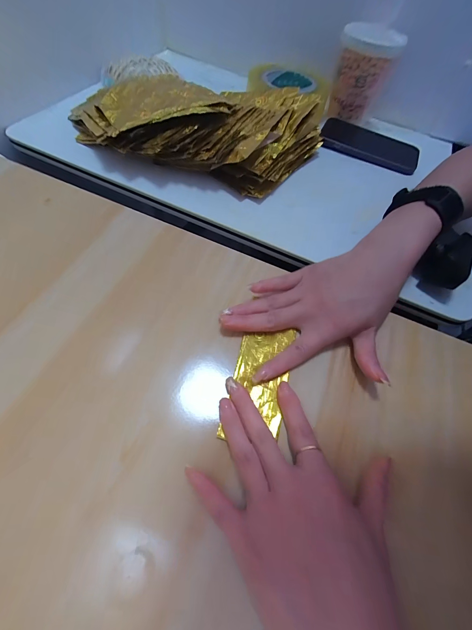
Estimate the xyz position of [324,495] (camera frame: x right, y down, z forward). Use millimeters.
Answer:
(56, 113, 173)

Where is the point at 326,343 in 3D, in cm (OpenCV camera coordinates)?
(7.7, 2.4, 23.7)

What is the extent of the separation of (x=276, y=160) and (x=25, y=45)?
695 mm

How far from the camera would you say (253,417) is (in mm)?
206

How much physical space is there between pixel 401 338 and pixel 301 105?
32.7 cm

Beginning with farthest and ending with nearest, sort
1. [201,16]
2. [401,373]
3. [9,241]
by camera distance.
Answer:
[201,16] → [9,241] → [401,373]

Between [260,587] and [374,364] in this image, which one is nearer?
[260,587]

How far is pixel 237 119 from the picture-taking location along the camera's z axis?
348 millimetres

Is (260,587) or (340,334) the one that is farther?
(340,334)

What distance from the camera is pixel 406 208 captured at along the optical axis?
264mm

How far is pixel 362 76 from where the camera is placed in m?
0.391

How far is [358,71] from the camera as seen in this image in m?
0.388

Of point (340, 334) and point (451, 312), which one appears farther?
point (451, 312)

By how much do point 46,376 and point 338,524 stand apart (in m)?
0.247

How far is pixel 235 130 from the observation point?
1.109 ft

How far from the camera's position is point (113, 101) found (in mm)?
339

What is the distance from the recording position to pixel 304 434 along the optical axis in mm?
198

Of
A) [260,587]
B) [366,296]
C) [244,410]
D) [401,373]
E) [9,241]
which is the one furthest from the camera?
[9,241]

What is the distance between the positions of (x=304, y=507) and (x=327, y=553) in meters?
0.023

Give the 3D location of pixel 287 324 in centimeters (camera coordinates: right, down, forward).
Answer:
(4.7, 0.8, 25.0)

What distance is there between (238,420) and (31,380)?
0.584 feet

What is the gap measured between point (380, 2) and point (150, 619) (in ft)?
2.271

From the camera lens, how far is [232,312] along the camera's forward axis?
0.818 feet
